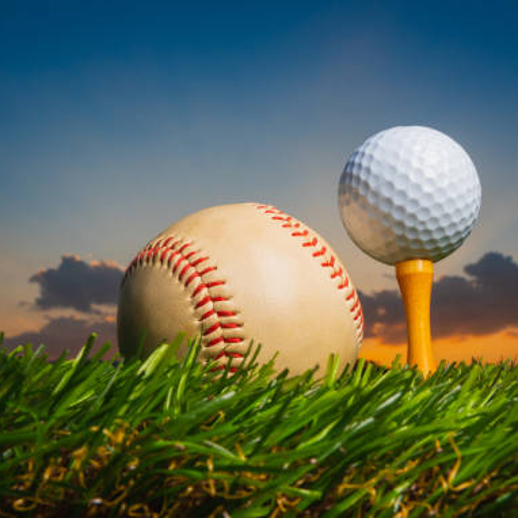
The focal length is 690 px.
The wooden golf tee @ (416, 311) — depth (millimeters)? 233 mm.
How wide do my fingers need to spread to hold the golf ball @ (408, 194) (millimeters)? 46 mm.
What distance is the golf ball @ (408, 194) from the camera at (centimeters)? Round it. 24 cm.
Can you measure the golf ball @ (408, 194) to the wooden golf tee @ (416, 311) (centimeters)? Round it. 4 cm.
